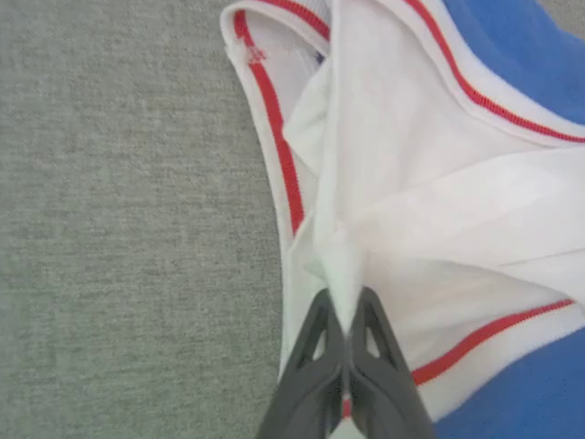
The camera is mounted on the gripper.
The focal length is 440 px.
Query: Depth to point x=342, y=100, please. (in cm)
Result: 12.1
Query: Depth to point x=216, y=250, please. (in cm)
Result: 12.8
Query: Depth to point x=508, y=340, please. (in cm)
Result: 13.2
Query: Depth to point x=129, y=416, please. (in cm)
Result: 11.4
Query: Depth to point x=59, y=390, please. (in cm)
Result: 11.2
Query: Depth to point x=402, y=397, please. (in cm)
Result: 6.8
